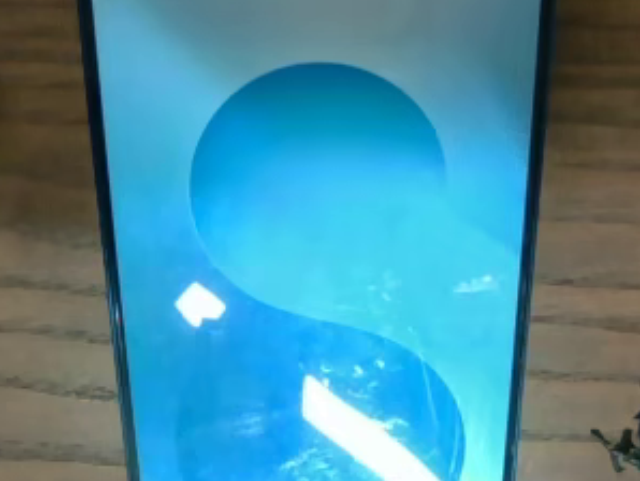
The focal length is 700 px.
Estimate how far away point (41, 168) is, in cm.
12.4
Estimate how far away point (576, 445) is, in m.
0.14
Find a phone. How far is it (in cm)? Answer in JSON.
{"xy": [314, 13], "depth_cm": 10.9}
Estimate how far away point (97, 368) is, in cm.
13.5
